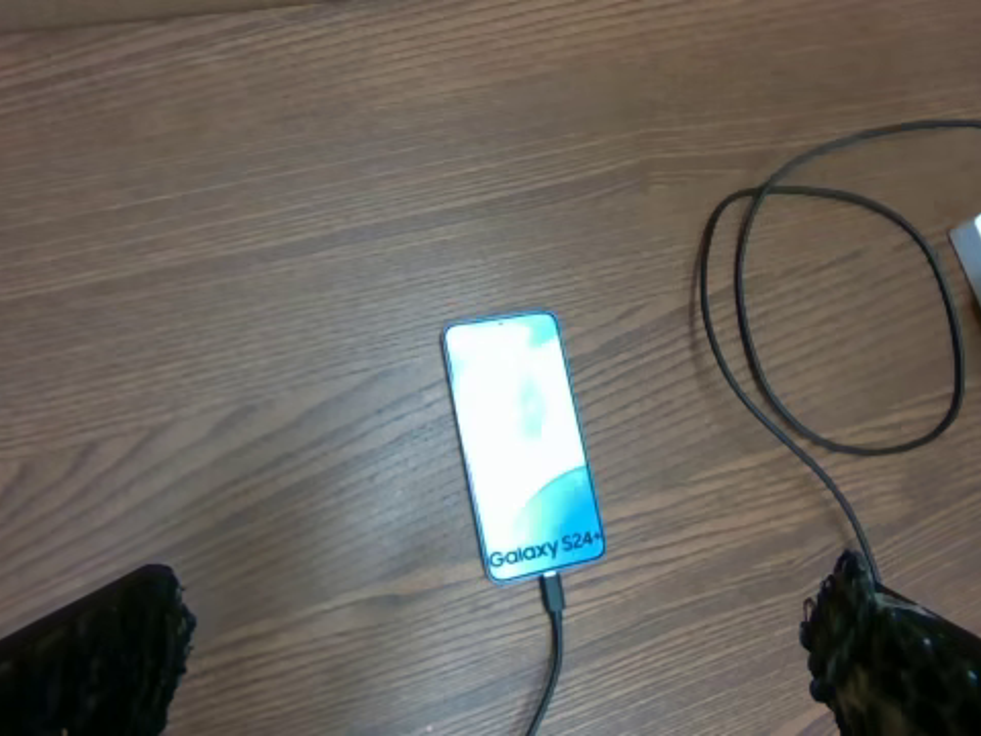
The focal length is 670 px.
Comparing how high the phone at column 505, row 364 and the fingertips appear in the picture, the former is higher.
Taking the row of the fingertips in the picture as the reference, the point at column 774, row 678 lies below it.
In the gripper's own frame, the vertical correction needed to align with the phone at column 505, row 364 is 10.8 centimetres down.
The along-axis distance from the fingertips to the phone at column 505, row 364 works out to 30.2 centimetres.
